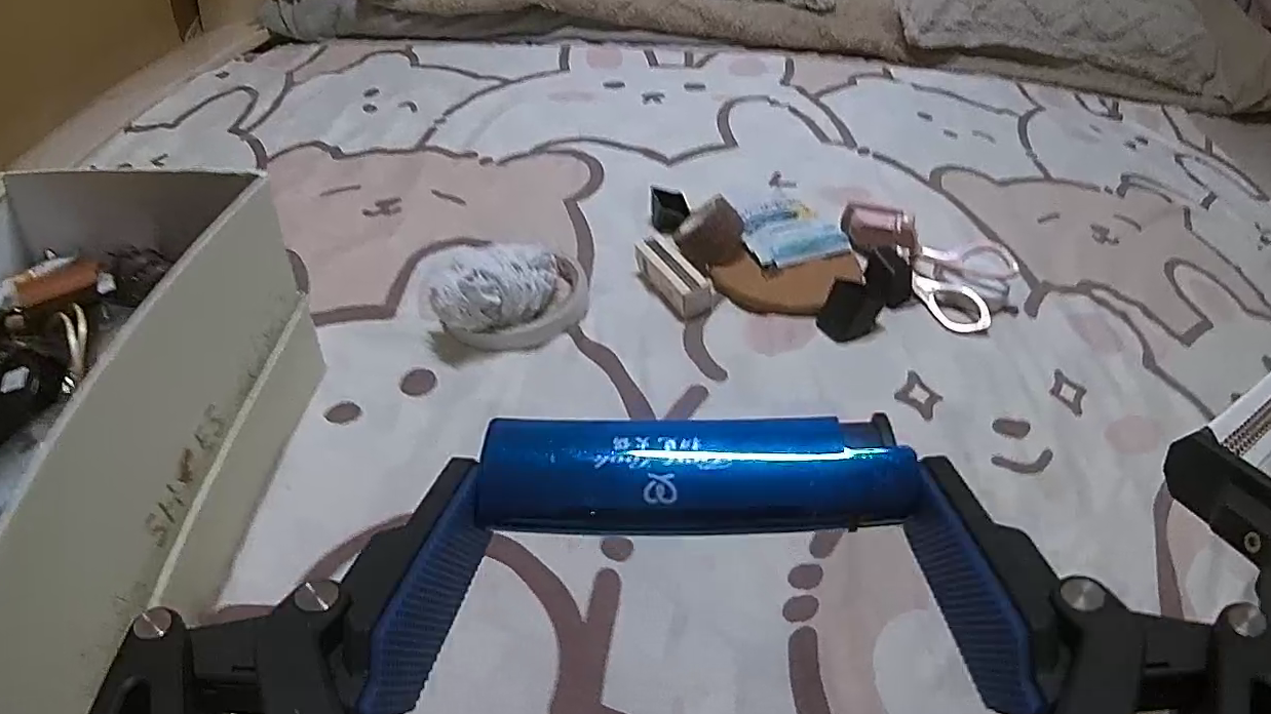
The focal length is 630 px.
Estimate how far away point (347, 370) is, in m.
0.30
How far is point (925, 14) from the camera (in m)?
0.80
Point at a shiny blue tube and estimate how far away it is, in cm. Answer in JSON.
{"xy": [804, 474], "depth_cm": 10.7}
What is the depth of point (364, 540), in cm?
22.3
